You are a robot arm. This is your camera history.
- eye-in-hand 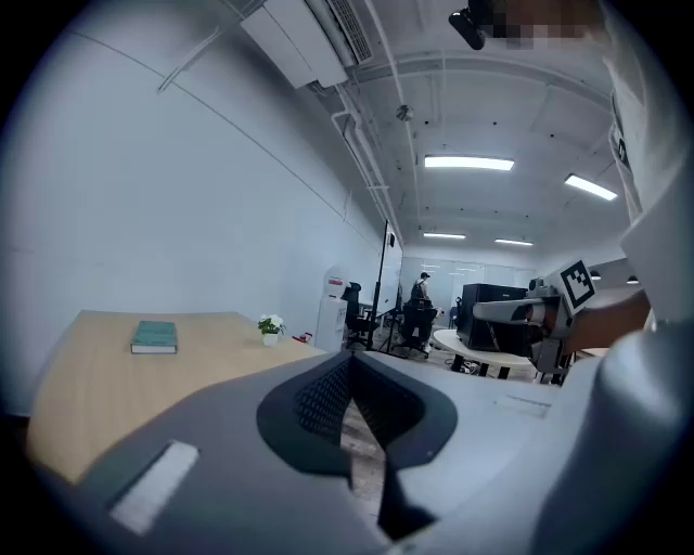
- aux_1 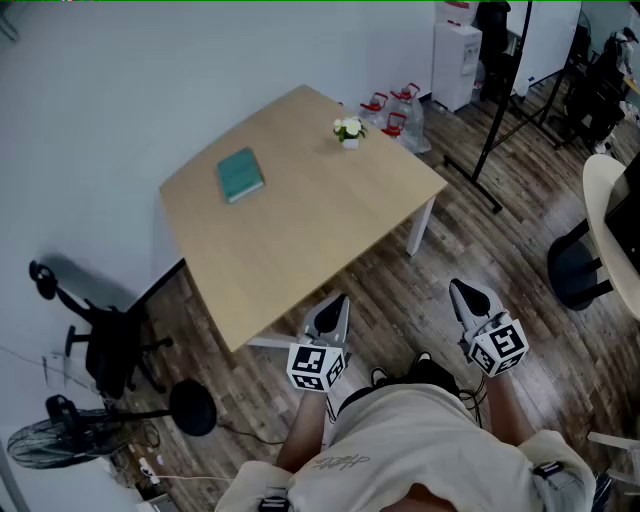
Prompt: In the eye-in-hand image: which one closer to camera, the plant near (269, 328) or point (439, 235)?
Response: the plant near (269, 328)

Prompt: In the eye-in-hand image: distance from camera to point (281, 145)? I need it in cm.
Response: 123 cm

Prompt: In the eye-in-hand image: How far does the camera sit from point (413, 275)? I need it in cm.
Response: 508 cm

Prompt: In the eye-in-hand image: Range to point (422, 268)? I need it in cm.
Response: 501 cm

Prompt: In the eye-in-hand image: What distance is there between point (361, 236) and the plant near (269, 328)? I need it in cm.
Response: 292 cm

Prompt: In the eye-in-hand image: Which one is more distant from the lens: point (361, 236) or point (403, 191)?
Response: point (403, 191)

